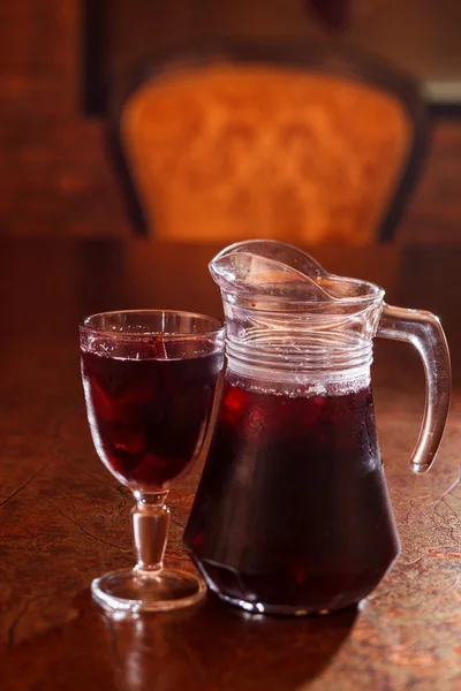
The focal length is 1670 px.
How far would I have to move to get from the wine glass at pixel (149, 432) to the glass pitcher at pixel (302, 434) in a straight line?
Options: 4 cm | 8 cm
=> 8 cm
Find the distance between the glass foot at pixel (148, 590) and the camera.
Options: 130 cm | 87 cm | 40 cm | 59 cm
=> 87 cm
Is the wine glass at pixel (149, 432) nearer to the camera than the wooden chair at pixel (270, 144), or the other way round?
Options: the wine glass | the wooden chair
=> the wine glass
